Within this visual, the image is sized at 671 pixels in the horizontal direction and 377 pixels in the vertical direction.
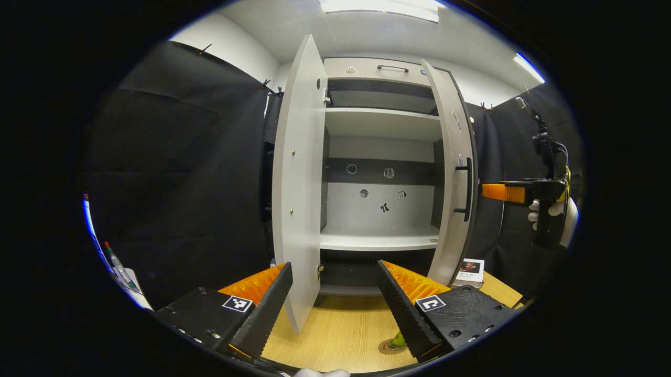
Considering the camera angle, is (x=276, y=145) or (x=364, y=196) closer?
(x=276, y=145)

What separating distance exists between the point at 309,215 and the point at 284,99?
24.7 centimetres

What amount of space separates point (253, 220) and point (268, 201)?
173 mm

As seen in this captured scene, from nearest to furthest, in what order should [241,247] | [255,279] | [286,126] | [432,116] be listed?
[255,279] < [286,126] < [432,116] < [241,247]

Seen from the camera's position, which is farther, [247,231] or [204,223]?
[247,231]

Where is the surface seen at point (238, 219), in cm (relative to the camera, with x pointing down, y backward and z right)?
(18.2, -82.8, -54.3)

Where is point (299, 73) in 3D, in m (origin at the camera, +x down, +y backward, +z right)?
(-0.221, -0.207, -0.058)

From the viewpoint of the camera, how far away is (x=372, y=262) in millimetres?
667

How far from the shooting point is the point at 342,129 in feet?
1.97

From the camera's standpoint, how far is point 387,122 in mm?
490

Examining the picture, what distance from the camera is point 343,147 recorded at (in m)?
0.69

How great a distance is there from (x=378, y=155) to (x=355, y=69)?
40.2 centimetres

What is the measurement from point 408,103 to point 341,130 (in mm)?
309

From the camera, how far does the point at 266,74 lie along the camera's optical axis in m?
1.15

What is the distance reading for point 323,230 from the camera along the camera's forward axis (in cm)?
58.5

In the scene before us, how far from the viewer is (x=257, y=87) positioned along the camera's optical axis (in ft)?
2.59

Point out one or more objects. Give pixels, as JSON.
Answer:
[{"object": "bottle", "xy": [399, 341]}]

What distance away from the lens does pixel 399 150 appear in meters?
0.66
